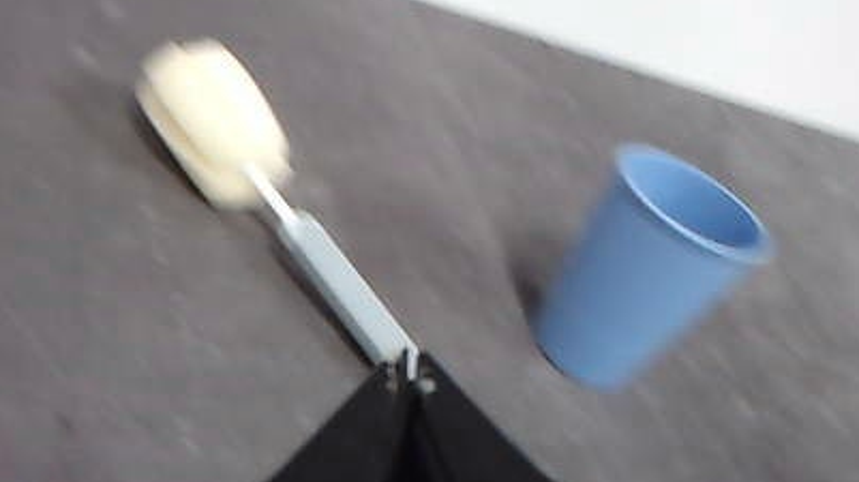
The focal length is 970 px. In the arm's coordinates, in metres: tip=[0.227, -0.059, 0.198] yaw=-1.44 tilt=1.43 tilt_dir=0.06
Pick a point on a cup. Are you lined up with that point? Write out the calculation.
Cup: pixel (671, 241)
Where the gripper would land if it went straight down: below the image
Gap right in the image: about 0.172 m
Gap up in the image: about 0.274 m
Image right, in the arm's axes = (cos(yaw), sin(yaw)) = (cos(-1.44), sin(-1.44)) = (0.130, -0.991)
Image up, in the arm's axes = (-sin(yaw), cos(yaw)) = (0.991, 0.130)
Move = gap right * image right + gap up * image up = 0.172 * (0.130, -0.991) + 0.274 * (0.991, 0.130) = (0.294, -0.135) m
Goal = tip + move = (0.227, -0.059) + (0.294, -0.135) = (0.521, -0.194) m
Distance to move = sqrt(0.294^2 + (-0.135)^2) = 0.324 m
Lined up (within 0.02 m)? 0.324 >= 0.02, so no
